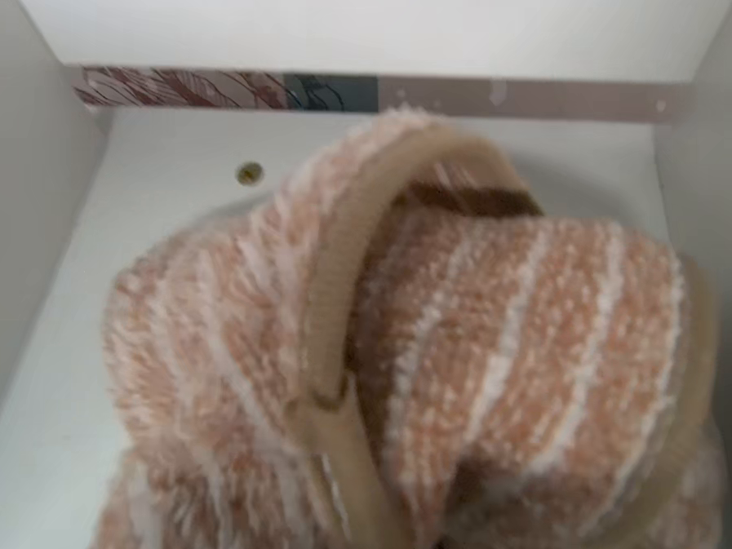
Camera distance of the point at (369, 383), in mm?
77 mm
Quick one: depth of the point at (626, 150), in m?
0.154 m
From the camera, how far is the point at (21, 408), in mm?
137 mm
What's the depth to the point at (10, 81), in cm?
13.2 cm
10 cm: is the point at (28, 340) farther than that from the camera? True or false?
True
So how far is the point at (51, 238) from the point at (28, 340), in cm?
2.5 cm
